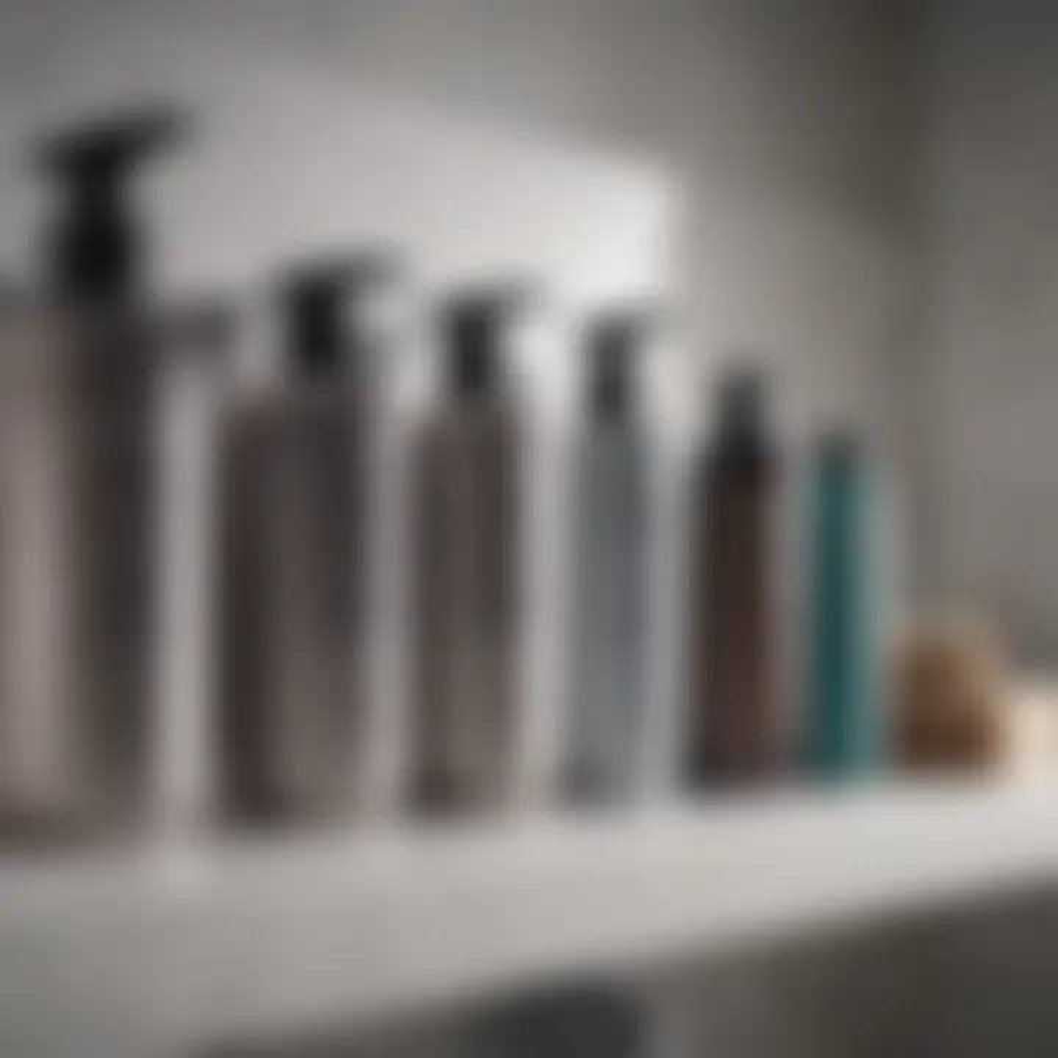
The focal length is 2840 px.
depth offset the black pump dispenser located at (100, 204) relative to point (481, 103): -0.4 m
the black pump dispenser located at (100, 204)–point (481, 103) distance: 0.5 m
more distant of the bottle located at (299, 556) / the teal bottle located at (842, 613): The teal bottle
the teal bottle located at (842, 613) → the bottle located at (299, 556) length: 0.4 m
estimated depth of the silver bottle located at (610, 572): 1.2 m
